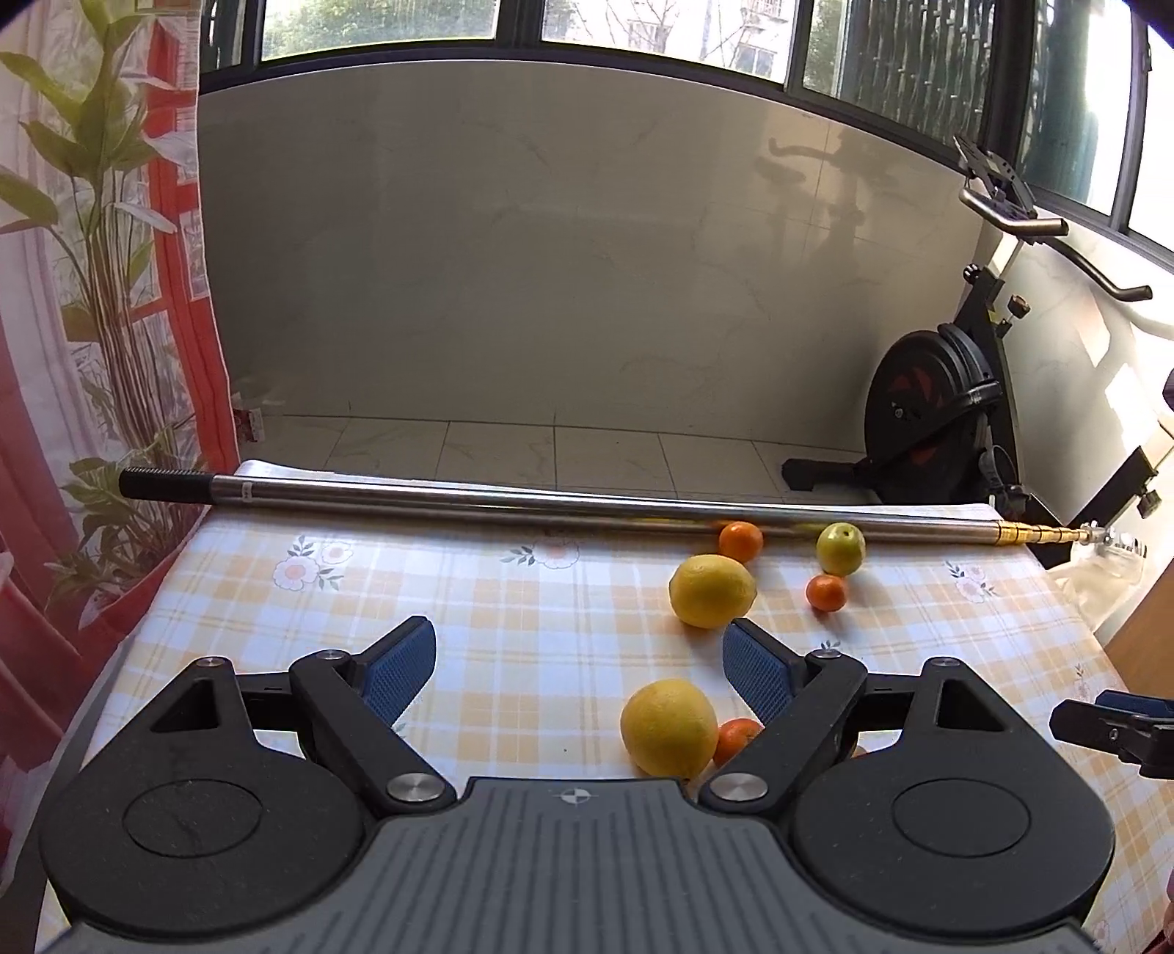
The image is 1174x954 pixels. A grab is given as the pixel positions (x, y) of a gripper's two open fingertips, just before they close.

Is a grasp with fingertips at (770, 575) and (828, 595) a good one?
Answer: No

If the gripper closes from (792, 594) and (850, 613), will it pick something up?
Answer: Yes

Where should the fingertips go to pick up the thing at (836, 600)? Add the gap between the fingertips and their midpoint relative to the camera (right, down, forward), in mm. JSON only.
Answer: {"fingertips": [[795, 576], [850, 625]], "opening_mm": 66, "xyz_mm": [203, 87, 422]}

